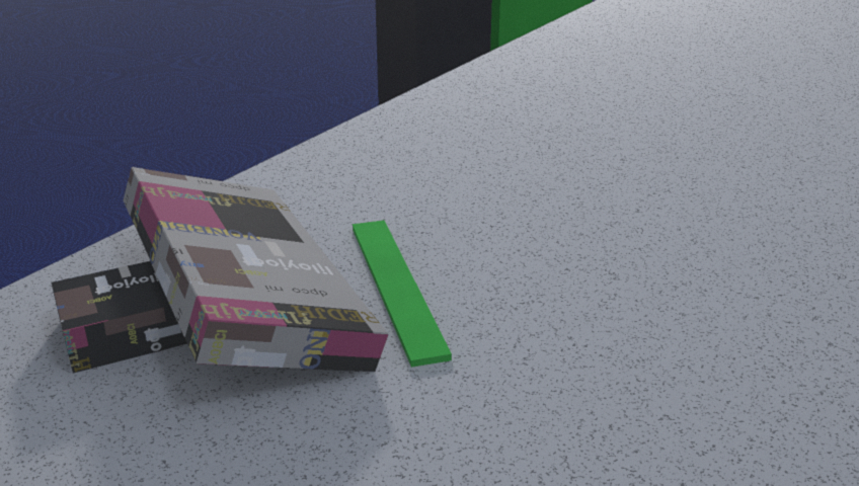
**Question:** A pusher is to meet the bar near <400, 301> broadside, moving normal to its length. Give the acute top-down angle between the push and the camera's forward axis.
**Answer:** 75°.

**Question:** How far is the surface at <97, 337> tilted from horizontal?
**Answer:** 90°.

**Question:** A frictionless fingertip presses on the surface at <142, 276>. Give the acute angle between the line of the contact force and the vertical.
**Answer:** 0°.

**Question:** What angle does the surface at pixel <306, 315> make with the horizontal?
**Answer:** 21°.

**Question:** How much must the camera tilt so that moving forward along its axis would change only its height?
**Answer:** 61°.

